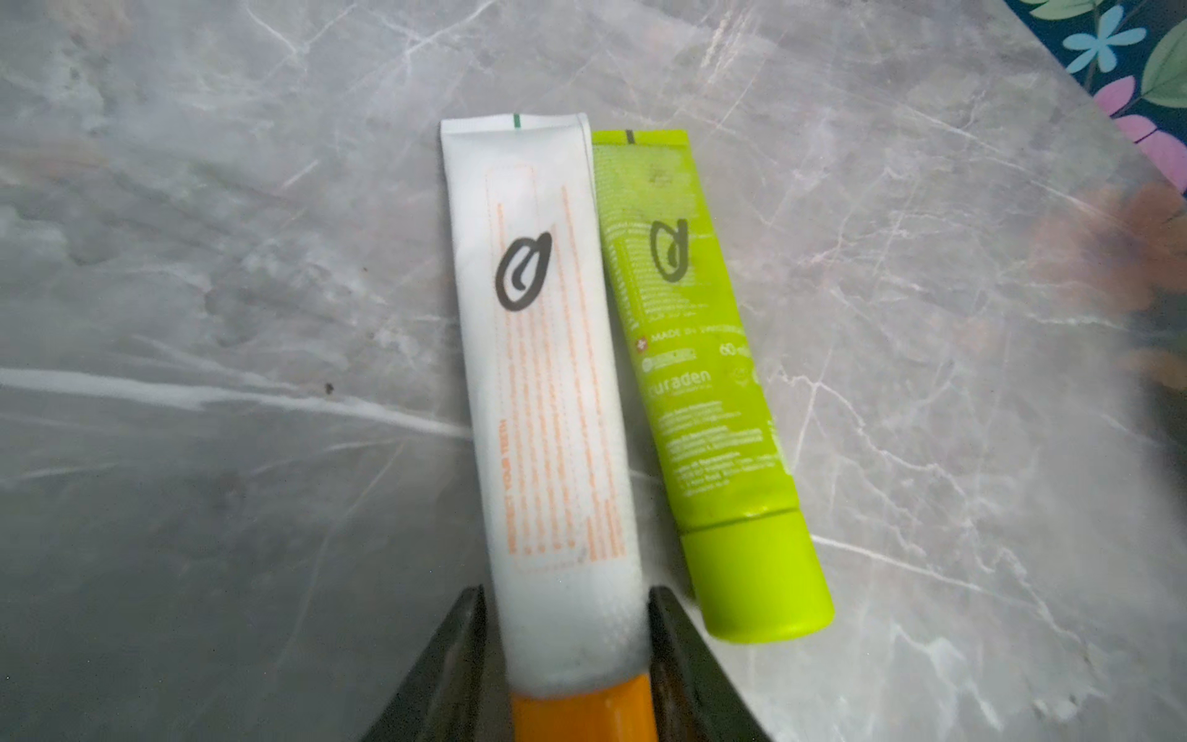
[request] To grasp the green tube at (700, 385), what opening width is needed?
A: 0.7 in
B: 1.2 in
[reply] B
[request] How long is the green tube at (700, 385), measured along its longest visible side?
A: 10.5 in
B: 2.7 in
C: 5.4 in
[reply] C
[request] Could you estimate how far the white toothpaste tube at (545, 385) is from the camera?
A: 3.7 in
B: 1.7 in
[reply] A
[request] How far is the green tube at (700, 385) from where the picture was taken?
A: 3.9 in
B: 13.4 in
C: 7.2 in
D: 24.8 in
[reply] A
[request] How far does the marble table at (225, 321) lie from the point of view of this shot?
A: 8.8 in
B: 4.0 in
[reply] B
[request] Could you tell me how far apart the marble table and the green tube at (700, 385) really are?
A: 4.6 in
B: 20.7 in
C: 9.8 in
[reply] A
